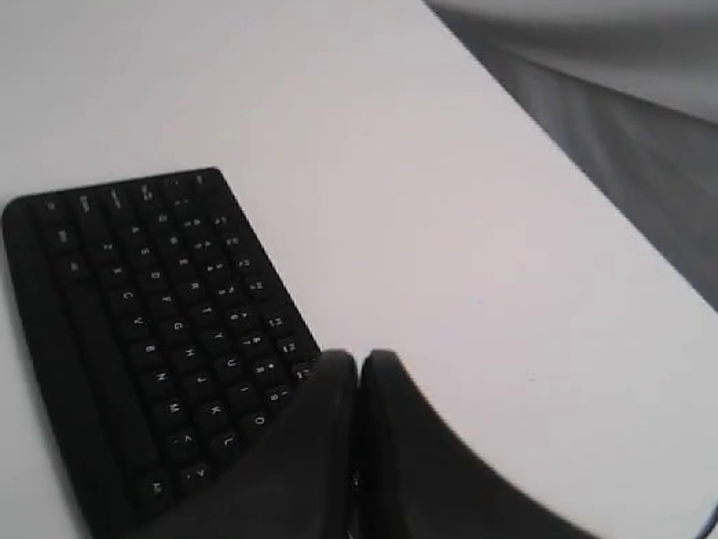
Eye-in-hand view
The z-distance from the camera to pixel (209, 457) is 35 cm.
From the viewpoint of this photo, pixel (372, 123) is 61 cm away.
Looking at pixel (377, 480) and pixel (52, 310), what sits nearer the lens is pixel (377, 480).
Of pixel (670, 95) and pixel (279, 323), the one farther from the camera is pixel (670, 95).
